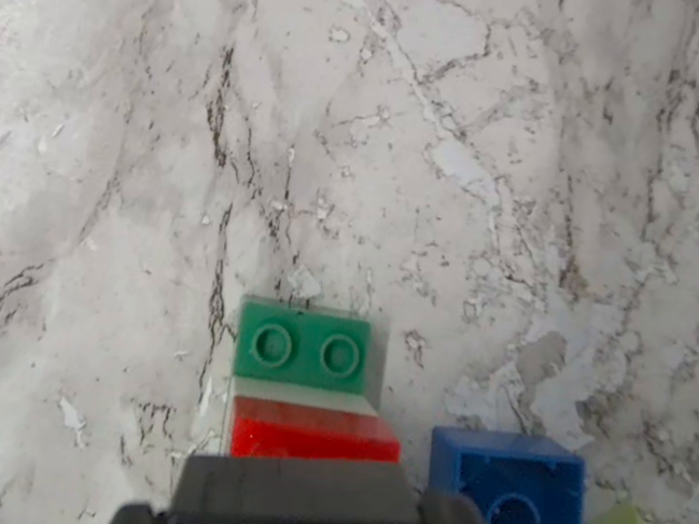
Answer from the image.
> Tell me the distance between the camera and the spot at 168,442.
193mm
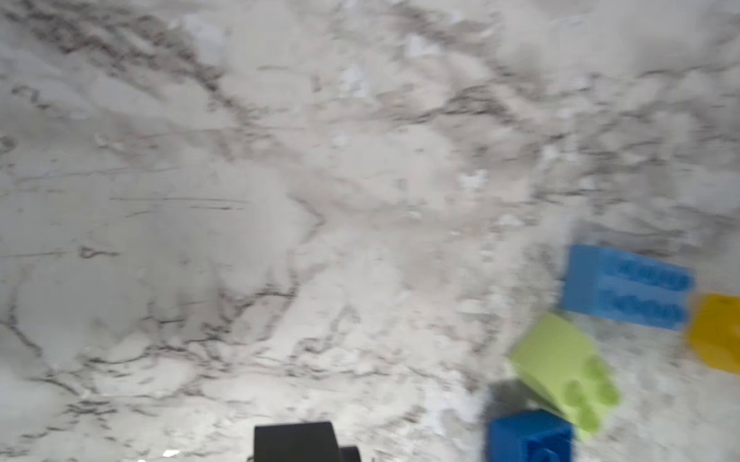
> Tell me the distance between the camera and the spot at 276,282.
158mm
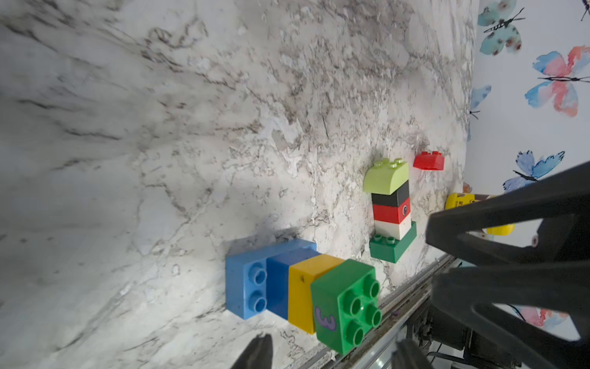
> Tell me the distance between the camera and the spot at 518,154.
601mm
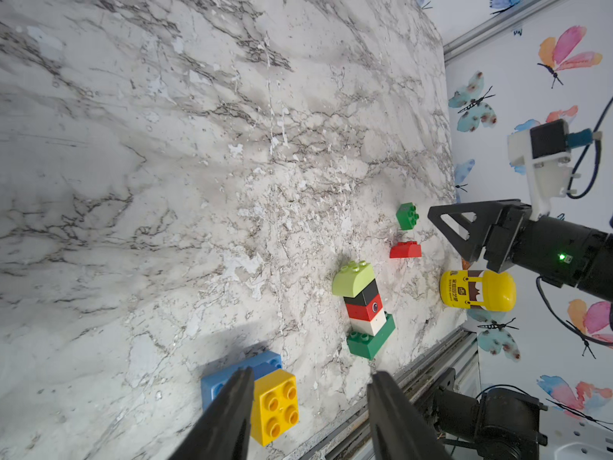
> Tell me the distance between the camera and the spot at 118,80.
181mm
